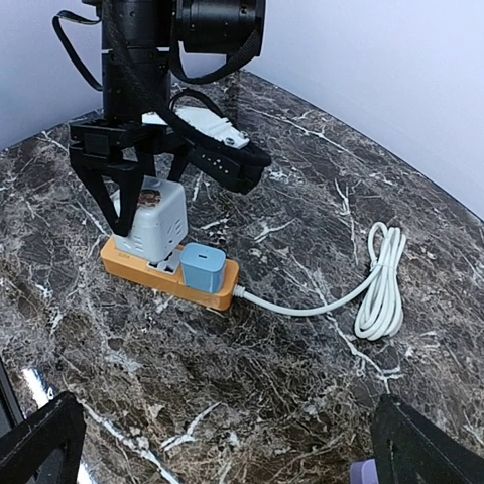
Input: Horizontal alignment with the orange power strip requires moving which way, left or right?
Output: Left.
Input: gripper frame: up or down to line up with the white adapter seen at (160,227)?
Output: Down.
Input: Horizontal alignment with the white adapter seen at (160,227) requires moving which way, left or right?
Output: Left.
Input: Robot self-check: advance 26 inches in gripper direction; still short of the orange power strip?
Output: No.
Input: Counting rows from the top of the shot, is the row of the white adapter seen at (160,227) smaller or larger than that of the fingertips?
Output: Smaller.
